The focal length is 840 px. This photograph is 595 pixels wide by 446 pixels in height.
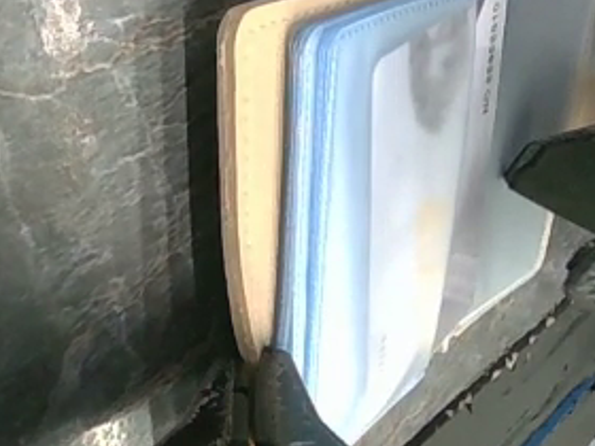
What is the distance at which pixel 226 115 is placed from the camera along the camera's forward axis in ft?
0.409

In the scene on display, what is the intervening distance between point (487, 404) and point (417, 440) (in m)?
0.047

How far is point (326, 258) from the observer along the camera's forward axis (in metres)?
0.149

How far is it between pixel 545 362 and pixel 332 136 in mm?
215

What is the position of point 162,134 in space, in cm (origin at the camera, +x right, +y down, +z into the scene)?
(-2.0, -1.3, 12.5)

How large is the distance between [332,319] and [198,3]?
6.5 centimetres

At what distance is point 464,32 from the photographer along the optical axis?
0.564 feet

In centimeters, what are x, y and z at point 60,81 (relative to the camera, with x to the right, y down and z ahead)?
(-3.1, -1.8, 10.7)

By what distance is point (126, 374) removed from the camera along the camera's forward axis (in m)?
0.134

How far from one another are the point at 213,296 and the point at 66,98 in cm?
5.0

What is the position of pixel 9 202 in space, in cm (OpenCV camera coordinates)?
(-3.7, -0.3, 10.6)

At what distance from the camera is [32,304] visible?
114 mm

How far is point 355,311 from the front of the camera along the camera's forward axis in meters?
0.165

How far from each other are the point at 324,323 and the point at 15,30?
0.080 meters

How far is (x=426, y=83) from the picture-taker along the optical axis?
163 mm

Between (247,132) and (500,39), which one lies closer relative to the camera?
(247,132)

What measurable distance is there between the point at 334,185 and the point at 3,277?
0.195 ft

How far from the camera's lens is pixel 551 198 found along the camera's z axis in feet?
0.712

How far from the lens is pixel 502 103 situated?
0.201m

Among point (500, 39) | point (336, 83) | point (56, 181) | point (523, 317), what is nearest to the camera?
point (56, 181)

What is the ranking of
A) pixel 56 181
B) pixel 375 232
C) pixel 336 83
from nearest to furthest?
pixel 56 181, pixel 336 83, pixel 375 232

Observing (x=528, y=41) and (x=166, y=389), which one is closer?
(x=166, y=389)
